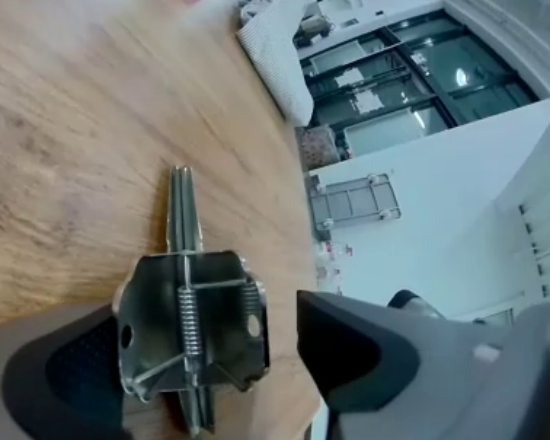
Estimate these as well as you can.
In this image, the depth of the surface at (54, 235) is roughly 2.3 in.
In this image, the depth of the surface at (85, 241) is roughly 2.8 in.
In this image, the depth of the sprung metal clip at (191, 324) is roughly 3.9 in.
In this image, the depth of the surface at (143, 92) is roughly 4.4 in.
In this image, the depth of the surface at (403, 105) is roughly 132.5 in.
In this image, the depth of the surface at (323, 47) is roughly 152.9 in.
